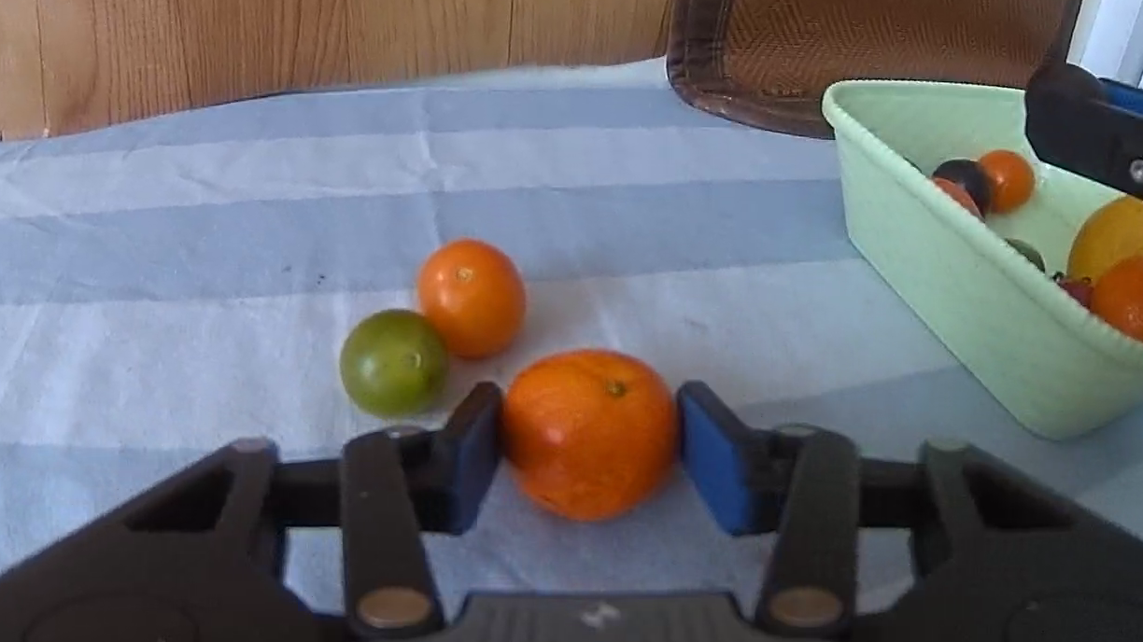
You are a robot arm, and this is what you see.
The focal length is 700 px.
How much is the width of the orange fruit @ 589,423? Roughly 35 millimeters.
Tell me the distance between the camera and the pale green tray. Close to 159 millimeters.
